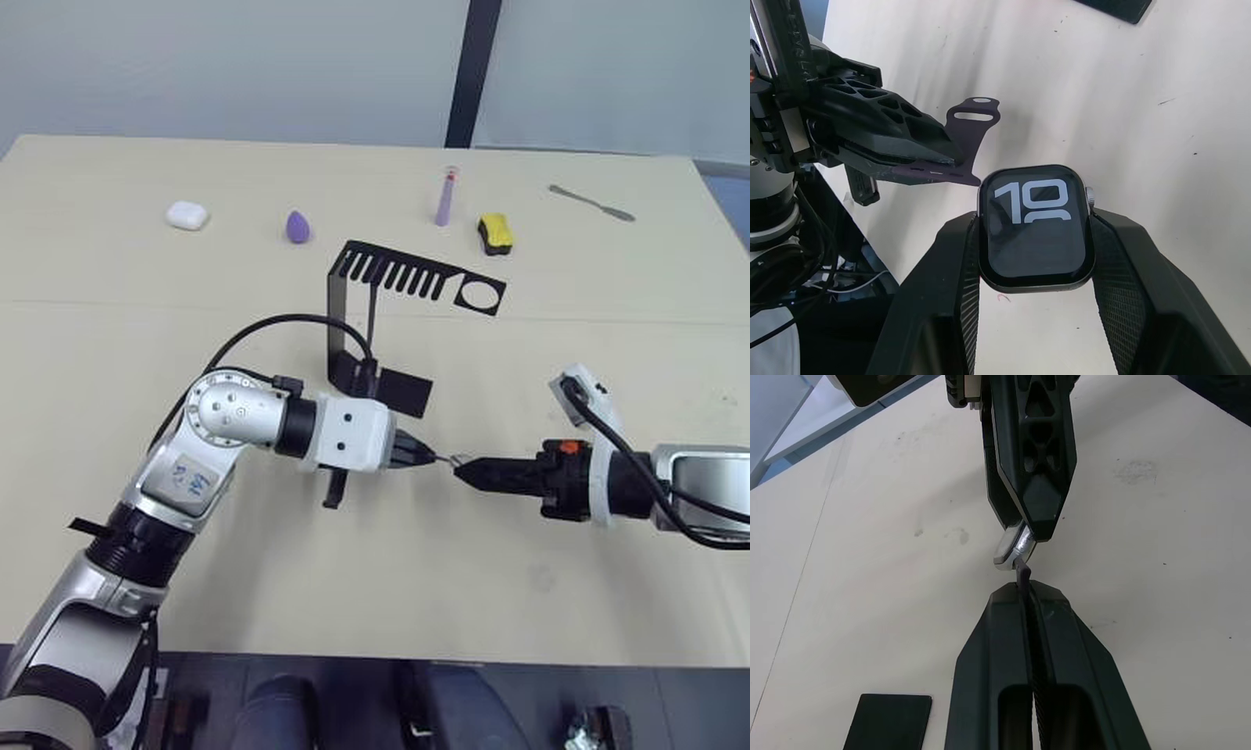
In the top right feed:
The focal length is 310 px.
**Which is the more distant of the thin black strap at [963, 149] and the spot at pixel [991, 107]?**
The spot at pixel [991, 107].

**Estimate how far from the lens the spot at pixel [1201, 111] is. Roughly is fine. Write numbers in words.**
Thirteen centimetres.

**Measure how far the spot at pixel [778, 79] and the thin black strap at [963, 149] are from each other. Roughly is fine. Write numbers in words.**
Seven centimetres.

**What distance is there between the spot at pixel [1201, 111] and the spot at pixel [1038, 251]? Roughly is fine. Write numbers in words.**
Ten centimetres.

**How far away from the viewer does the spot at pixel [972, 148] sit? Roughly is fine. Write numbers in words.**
Twelve centimetres.

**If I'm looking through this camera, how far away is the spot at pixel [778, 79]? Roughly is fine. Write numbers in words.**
Ten centimetres.

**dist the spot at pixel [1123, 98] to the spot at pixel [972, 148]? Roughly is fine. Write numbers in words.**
Nine centimetres.

